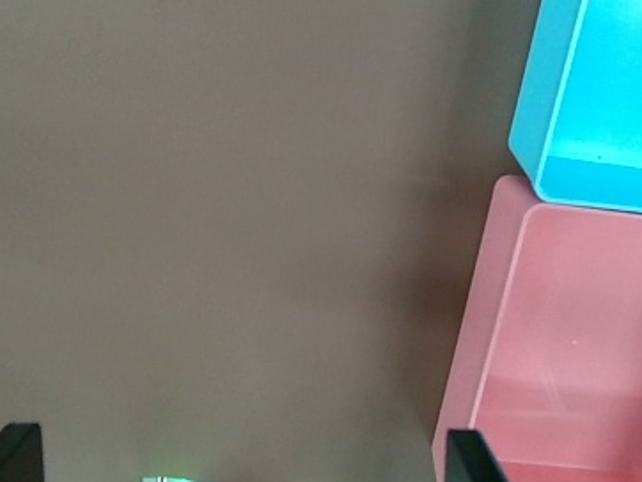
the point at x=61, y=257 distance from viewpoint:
61.1 centimetres
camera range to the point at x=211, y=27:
53.8 centimetres
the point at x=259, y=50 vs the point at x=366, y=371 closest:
the point at x=259, y=50
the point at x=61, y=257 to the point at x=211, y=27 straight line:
24.8 centimetres
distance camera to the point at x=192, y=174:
58.6 centimetres
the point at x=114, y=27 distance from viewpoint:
53.4 centimetres
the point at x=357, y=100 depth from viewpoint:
56.8 centimetres
